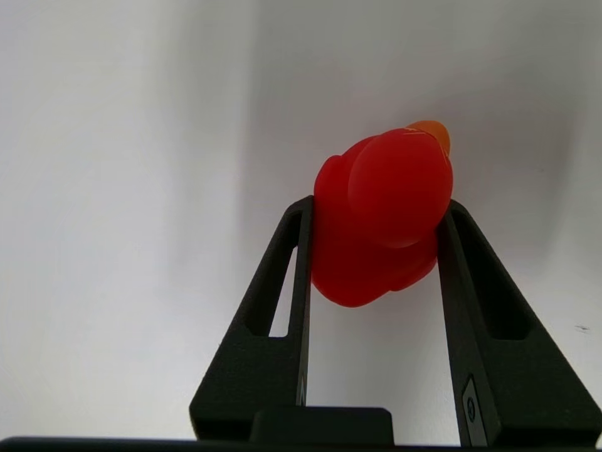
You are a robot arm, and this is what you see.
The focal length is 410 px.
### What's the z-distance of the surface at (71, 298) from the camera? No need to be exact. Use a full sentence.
As far as I can tell, the surface at (71, 298) is 19 cm from the camera.

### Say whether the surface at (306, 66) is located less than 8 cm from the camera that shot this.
no

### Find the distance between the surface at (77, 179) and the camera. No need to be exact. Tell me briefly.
The surface at (77, 179) sits 19 cm from the camera.

